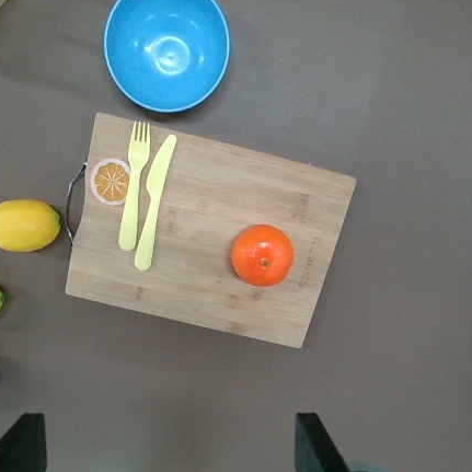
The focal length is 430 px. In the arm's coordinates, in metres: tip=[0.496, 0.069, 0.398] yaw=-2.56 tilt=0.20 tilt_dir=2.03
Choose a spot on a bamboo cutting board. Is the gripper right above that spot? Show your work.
Bamboo cutting board: pixel (206, 230)
Spot straight below the gripper: (197, 223)
Gap right in the image: about 0.011 m
Gap up in the image: about -0.009 m
Image right, in the arm's axes = (cos(yaw), sin(yaw)) = (cos(-2.56), sin(-2.56)) = (-0.836, -0.549)
Image up, in the arm's axes = (-sin(yaw), cos(yaw)) = (0.549, -0.836)
Move = gap right * image right + gap up * image up = 0.011 * (-0.836, -0.549) + (-0.009) * (0.549, -0.836) = (-0.014, 0.001) m
Target = tip + move = (0.496, 0.069) + (-0.014, 0.001) = (0.482, 0.070) m
Distance to move = sqrt((-0.014)^2 + 0.001^2) = 0.014 m
Lined up (within 0.02 m)? 0.014 < 0.02, so yes
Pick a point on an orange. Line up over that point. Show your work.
Orange: pixel (261, 255)
Spot straight below the gripper: (197, 223)
Gap right in the image: about 0.074 m
Gap up in the image: about -0.027 m
Image right, in the arm's axes = (cos(yaw), sin(yaw)) = (cos(-2.56), sin(-2.56)) = (-0.836, -0.549)
Image up, in the arm's axes = (-sin(yaw), cos(yaw)) = (0.549, -0.836)
Move = gap right * image right + gap up * image up = 0.074 * (-0.836, -0.549) + (-0.027) * (0.549, -0.836) = (-0.077, -0.018) m
Target = tip + move = (0.496, 0.069) + (-0.077, -0.018) = (0.419, 0.051) m
Distance to move = sqrt((-0.077)^2 + (-0.018)^2) = 0.079 m
Lined up to begin with (within 0.02 m)? 0.079 >= 0.02, so no
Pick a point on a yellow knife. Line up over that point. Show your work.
Yellow knife: pixel (154, 203)
Spot straight below the gripper: (197, 223)
Gap right in the image: about -0.053 m
Gap up in the image: about 0.027 m
Image right, in the arm's axes = (cos(yaw), sin(yaw)) = (cos(-2.56), sin(-2.56)) = (-0.836, -0.549)
Image up, in the arm's axes = (-sin(yaw), cos(yaw)) = (0.549, -0.836)
Move = gap right * image right + gap up * image up = -0.053 * (-0.836, -0.549) + 0.027 * (0.549, -0.836) = (0.059, 0.007) m
Target = tip + move = (0.496, 0.069) + (0.059, 0.007) = (0.555, 0.076) m
Distance to move = sqrt(0.059^2 + 0.007^2) = 0.059 m
Lined up to begin with (within 0.02 m)? 0.059 >= 0.02, so no
